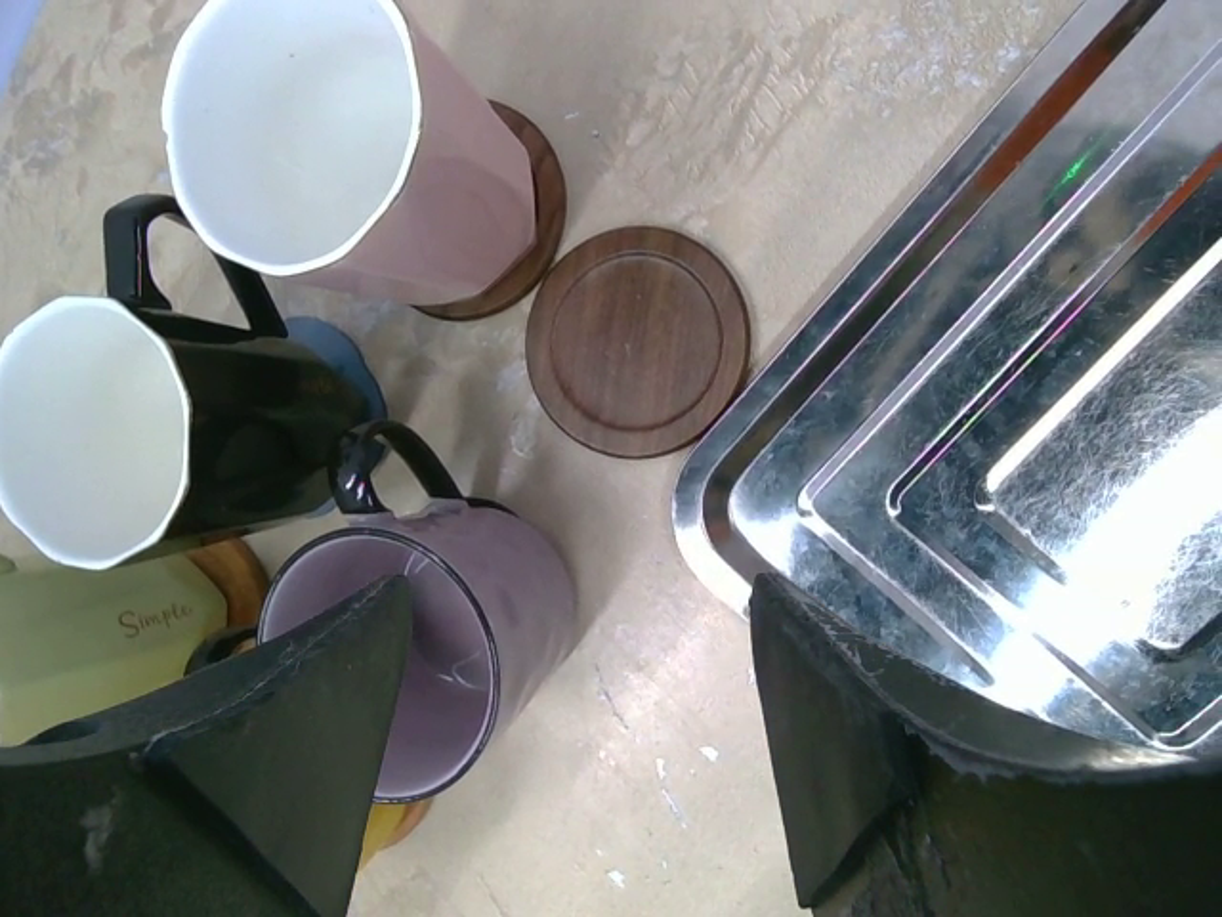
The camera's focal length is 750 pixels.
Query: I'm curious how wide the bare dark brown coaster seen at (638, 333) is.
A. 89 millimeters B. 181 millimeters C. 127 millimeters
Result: A. 89 millimeters
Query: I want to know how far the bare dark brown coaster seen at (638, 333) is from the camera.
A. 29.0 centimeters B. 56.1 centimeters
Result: A. 29.0 centimeters
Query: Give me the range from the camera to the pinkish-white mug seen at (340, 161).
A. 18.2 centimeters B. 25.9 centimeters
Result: B. 25.9 centimeters
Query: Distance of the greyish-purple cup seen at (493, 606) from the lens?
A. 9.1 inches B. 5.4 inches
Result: A. 9.1 inches
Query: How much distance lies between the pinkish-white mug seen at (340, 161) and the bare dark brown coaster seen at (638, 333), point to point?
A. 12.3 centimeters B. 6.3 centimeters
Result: A. 12.3 centimeters
